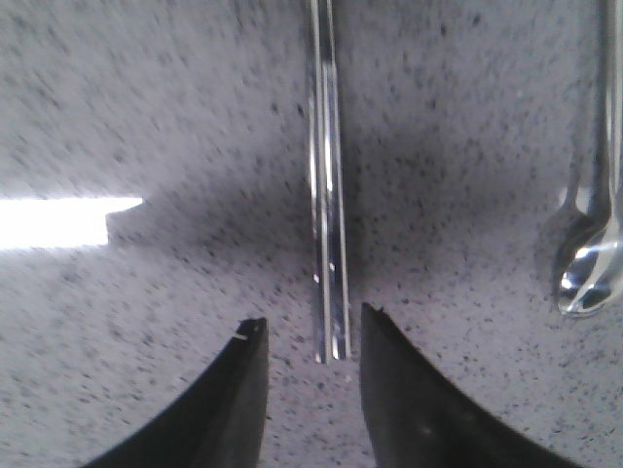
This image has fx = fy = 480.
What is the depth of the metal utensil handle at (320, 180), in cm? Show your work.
Physical span ≈ 1.2 cm
Endpoints: (309, 181), (341, 180)
Apparent span = √((341 − 309)² + (181 − 180)²) = 32 px
Depth = focal length × physical span ÷ apparent span = 480 × 1.2 ÷ 32 = 18.0 cm
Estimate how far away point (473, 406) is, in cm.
7.6
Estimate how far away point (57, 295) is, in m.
0.169
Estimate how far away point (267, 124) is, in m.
0.169
